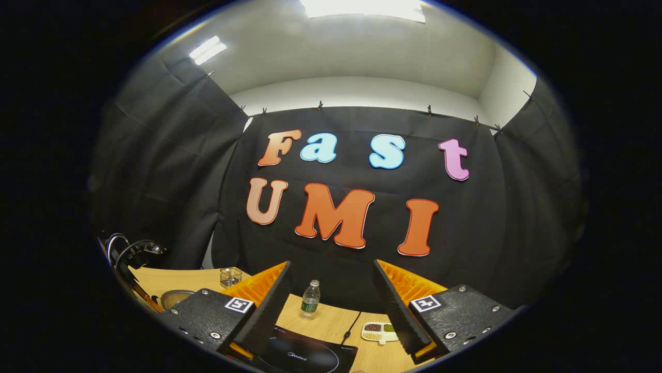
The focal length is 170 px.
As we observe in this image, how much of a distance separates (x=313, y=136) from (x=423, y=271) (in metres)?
0.930

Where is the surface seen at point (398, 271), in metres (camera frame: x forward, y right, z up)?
(0.109, 0.052, -0.073)

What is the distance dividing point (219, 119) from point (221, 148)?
23.2cm

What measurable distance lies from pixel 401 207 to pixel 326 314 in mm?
604

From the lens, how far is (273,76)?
1.650m

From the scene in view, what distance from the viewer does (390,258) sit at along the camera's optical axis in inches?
24.52

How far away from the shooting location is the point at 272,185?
0.835 m

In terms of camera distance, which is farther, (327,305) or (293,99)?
(293,99)

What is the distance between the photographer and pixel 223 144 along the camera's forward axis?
35.47 inches

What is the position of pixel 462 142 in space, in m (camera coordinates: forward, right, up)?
(0.617, 0.658, 0.276)

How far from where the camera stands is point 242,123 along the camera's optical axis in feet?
3.400

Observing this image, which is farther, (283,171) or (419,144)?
(283,171)

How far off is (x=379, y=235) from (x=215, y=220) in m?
0.978

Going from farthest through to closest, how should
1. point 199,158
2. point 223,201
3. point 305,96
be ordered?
1. point 305,96
2. point 223,201
3. point 199,158

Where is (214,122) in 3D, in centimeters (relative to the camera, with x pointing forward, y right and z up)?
(77.9, -76.6, 49.8)

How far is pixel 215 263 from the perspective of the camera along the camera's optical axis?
83.5 centimetres

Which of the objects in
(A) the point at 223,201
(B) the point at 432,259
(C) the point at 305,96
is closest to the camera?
(B) the point at 432,259

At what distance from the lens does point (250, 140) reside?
98.6 cm

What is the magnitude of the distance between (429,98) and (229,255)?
7.765ft

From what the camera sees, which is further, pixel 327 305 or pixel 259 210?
pixel 259 210

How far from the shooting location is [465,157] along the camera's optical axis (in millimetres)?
596

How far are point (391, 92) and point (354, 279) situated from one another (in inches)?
73.28

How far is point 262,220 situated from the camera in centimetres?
81.5
